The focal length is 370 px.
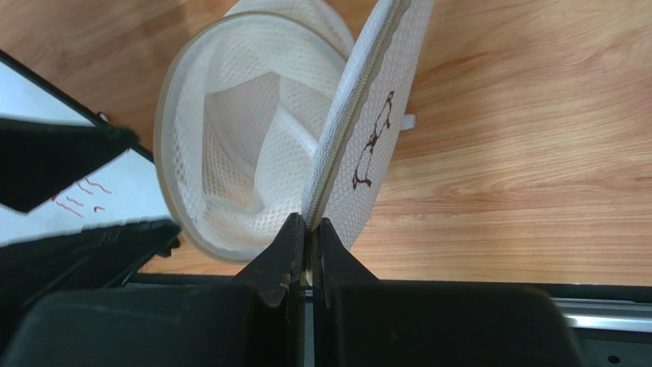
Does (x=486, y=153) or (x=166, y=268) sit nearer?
(x=486, y=153)

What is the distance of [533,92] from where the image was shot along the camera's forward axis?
23.3 cm

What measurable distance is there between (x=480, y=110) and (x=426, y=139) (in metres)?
0.041

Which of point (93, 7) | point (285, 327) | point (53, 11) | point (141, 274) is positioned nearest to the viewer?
point (285, 327)

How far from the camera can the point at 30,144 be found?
177mm

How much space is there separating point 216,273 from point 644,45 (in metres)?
0.406

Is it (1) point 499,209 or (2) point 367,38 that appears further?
(1) point 499,209

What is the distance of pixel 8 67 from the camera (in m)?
0.234

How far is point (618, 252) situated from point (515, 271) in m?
0.063

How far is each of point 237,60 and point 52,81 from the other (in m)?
0.321

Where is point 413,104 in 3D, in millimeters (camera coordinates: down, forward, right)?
(-57, 266, 63)

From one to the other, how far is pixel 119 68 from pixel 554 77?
0.392 meters

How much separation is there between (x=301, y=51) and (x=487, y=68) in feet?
0.412

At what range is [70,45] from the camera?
1.294 ft

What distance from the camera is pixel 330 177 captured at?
0.129 metres

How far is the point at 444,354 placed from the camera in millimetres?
31

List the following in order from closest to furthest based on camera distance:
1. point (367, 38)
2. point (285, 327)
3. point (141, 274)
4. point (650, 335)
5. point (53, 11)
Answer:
point (285, 327) < point (367, 38) < point (650, 335) < point (53, 11) < point (141, 274)

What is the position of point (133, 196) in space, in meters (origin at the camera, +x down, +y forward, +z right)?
(0.013, 0.337, -0.182)

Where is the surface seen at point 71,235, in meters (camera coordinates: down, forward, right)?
(0.020, 0.139, -0.100)

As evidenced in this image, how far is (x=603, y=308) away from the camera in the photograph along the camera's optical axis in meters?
0.259

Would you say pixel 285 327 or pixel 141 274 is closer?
pixel 285 327

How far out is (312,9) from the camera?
26.2 cm

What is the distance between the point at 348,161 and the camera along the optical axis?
0.136m
